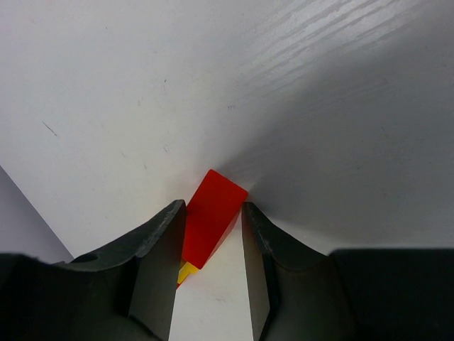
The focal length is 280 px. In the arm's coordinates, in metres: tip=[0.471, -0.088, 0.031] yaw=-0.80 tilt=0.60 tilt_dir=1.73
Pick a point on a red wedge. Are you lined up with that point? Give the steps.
Red wedge: at (211, 217)
Spot straight below the gripper: (213, 206)
Gap right in the picture ≈ 0.000 m
Gap up in the picture ≈ -0.004 m
Picture right, in the arm's axes = (cos(yaw), sin(yaw)) = (cos(-0.80), sin(-0.80)) = (0.697, -0.717)
Picture up, in the arm's axes = (-sin(yaw), cos(yaw)) = (0.717, 0.697)
Move = gap right * picture right + gap up * picture up = 0.000 * (0.697, -0.717) + (-0.004) * (0.717, 0.697) = (-0.003, -0.003) m
Target = tip + move = (0.471, -0.088) + (-0.003, -0.003) = (0.468, -0.091) m
Distance to move = sqrt((-0.003)^2 + (-0.003)^2) = 0.004 m
Lined up (within 0.02 m)? 0.004 < 0.02, so yes
